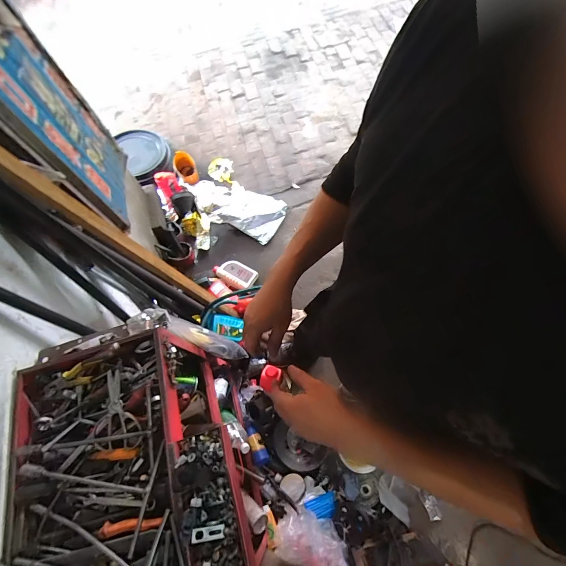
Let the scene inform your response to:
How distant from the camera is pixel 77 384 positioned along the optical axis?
677 mm

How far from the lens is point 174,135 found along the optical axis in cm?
220.6

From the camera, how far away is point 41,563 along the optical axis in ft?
1.796

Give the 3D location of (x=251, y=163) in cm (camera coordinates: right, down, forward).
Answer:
(-21.6, -81.0, 196.7)

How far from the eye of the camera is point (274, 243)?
5.510 ft

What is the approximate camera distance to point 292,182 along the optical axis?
1.863 metres

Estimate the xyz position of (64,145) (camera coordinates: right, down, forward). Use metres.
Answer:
(-0.723, -0.453, 0.962)

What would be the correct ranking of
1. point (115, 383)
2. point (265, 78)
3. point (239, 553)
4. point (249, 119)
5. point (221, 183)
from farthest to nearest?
point (265, 78) > point (249, 119) > point (221, 183) > point (115, 383) > point (239, 553)

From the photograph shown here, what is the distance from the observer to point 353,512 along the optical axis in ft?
3.702

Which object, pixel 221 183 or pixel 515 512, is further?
pixel 221 183

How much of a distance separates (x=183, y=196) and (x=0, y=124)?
102.8 centimetres

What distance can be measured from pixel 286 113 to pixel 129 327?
6.491 feet

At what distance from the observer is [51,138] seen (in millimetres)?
913

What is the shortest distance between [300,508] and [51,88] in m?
1.806

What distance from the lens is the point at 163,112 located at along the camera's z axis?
2358 millimetres

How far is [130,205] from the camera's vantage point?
154.7 cm

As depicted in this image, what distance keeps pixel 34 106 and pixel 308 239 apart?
992 mm

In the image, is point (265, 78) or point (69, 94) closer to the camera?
point (69, 94)

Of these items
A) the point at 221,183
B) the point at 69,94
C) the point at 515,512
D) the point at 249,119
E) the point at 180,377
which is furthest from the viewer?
the point at 249,119

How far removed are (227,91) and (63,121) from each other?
167.1 cm

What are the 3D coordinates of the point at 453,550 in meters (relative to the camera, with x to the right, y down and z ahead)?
(0.636, 0.995, 1.084)

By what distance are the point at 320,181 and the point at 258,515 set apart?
1739mm
